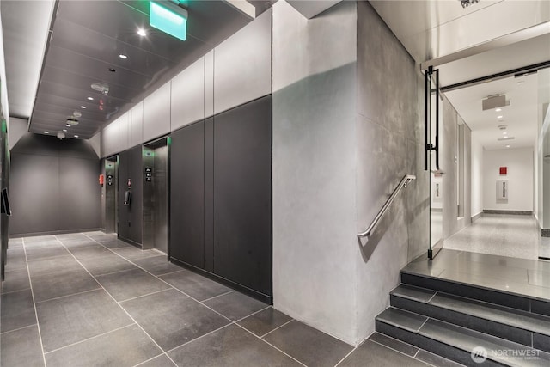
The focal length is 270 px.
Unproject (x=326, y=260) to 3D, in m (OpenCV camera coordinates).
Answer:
(0.55, 0.81, 2.81)

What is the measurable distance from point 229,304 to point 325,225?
1.73m

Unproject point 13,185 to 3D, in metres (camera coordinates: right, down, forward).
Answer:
(-8.55, 0.06, 8.73)

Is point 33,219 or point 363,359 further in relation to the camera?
point 33,219

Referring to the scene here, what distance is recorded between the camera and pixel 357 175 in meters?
2.62

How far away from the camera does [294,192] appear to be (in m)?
3.17

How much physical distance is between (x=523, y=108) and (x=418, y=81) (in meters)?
4.58

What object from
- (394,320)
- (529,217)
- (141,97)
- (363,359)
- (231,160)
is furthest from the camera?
(529,217)

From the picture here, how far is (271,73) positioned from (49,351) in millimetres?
3792

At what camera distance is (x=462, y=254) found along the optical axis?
4305mm

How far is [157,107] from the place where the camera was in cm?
625

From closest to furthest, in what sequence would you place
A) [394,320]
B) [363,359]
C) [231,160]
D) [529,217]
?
1. [363,359]
2. [394,320]
3. [231,160]
4. [529,217]

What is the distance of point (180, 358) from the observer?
93.0 inches

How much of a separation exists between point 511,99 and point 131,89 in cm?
810

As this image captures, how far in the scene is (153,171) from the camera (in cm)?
690

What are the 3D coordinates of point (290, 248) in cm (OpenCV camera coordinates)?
(19, 78, 320)

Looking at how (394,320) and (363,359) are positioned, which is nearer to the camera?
(363,359)

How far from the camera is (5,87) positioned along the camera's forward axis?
5.81m

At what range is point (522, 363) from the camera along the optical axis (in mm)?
2064

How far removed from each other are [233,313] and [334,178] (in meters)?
2.03

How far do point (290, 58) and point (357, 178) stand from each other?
1.73 m

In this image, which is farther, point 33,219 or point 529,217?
point 529,217

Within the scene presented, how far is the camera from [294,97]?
126 inches
